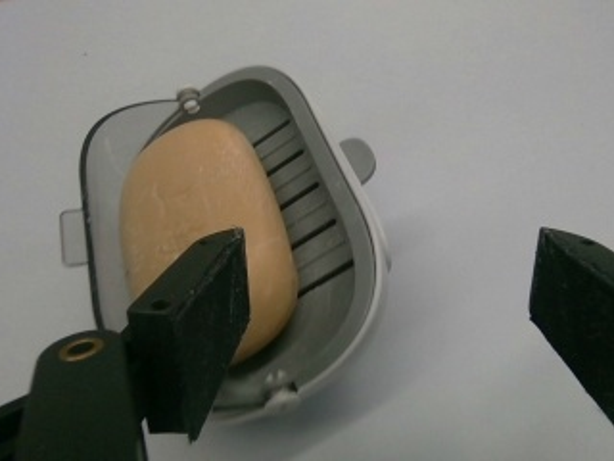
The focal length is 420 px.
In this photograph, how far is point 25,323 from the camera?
17.6 cm

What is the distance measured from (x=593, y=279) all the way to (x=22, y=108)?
278 mm

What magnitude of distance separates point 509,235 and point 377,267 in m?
0.096

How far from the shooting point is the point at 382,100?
234mm

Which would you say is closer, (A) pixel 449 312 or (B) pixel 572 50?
(A) pixel 449 312

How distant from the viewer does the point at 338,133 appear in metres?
0.222

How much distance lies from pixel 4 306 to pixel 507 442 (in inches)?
8.00

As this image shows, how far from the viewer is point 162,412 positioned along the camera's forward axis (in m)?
0.069

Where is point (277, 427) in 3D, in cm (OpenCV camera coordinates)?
(-1.0, 7.1, 15.0)

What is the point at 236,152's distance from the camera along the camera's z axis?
0.477ft

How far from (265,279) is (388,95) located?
0.163 m

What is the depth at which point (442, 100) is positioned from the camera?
232mm

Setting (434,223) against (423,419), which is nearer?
(423,419)

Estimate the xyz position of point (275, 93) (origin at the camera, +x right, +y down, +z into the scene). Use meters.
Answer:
(-0.012, -0.054, 0.166)

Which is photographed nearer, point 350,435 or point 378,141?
point 350,435

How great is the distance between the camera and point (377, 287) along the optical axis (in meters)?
0.122

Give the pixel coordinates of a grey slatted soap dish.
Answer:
(363, 252)

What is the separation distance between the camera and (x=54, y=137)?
229 millimetres
